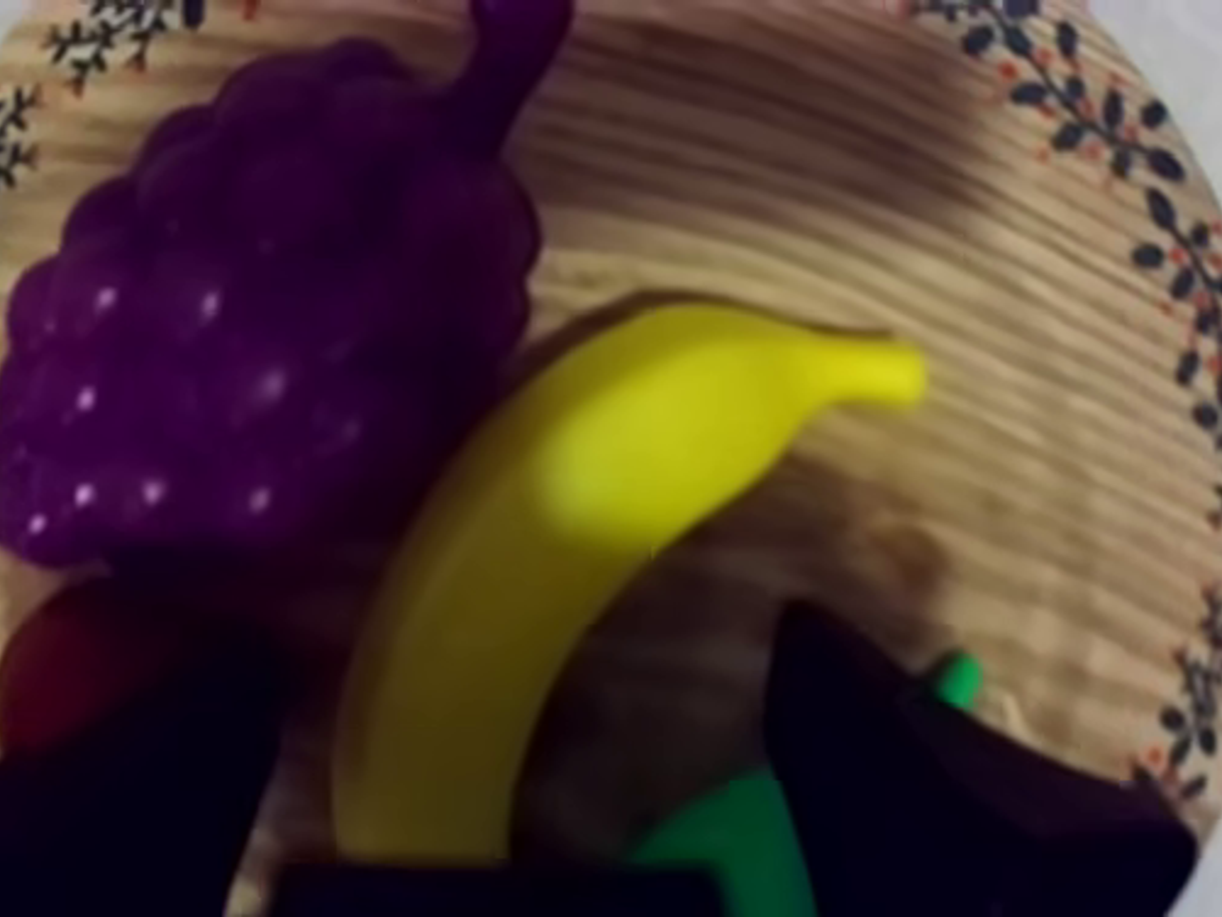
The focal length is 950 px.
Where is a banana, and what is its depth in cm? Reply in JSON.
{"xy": [662, 415], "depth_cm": 13.2}
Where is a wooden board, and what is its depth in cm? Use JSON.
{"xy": [862, 167], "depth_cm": 15.3}
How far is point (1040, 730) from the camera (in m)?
0.163
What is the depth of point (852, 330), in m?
0.157
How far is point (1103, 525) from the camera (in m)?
0.157
